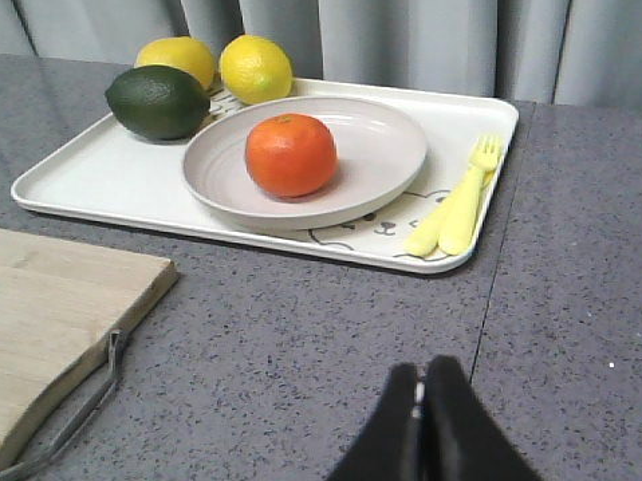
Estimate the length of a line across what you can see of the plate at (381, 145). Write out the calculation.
Real size: about 19.4 cm
Edge pixels: (183, 178), (427, 147)
Size in pixels = sqrt((427 - 183)^2 + (178 - 147)^2) = 246 px
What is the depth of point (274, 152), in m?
0.49
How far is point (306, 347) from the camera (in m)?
0.40
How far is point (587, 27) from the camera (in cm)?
62.3
